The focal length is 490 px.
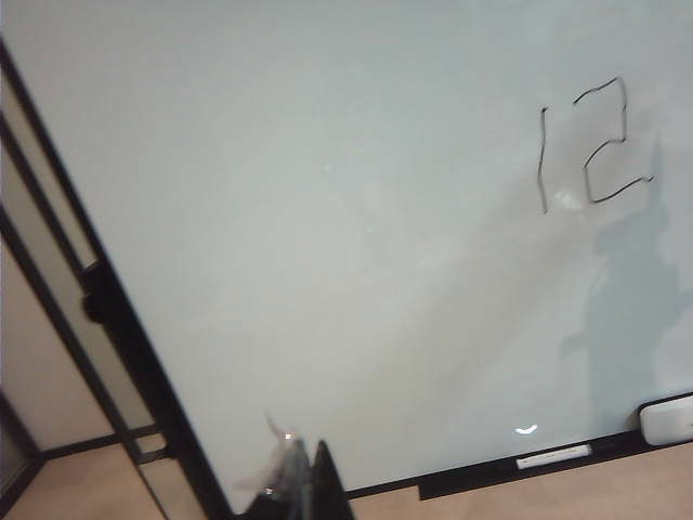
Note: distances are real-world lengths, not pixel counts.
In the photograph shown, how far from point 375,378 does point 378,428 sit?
0.09 m

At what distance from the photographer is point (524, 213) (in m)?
0.61

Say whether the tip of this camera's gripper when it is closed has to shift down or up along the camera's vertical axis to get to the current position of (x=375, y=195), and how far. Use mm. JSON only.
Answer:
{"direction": "up", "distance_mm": 119}

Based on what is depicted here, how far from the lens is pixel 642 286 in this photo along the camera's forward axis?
2.116ft

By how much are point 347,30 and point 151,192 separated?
11.71 inches

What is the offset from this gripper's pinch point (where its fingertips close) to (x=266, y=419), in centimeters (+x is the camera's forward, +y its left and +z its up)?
(62.7, 12.1, -19.4)

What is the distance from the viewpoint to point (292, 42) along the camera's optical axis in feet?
1.76

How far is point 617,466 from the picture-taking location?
58.81 inches

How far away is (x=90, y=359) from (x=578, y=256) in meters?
1.32

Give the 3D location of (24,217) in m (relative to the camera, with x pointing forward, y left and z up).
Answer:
(1.247, 0.837, 0.112)

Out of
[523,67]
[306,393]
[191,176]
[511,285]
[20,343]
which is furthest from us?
[20,343]

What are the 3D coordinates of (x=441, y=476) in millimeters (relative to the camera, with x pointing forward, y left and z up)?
(757, -131, -329)

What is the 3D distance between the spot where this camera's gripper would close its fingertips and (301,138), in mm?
516

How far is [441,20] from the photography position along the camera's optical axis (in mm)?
531

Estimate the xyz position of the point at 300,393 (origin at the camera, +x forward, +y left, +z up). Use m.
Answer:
(0.704, 0.079, -0.190)

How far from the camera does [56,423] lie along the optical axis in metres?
2.31

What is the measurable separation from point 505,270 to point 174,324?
17.47 inches

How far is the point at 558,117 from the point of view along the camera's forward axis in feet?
1.86

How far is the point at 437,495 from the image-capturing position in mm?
737

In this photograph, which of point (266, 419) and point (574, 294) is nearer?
point (574, 294)

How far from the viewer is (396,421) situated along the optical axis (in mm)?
722

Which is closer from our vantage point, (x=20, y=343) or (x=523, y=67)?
(x=523, y=67)

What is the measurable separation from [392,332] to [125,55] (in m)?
0.46

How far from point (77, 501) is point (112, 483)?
14.7 centimetres

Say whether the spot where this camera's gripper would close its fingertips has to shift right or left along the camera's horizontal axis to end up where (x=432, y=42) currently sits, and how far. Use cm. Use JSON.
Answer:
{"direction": "right", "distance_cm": 9.3}

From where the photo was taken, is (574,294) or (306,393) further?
(306,393)

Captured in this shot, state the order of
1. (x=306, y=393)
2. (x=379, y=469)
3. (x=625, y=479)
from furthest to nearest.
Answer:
(x=625, y=479) → (x=379, y=469) → (x=306, y=393)
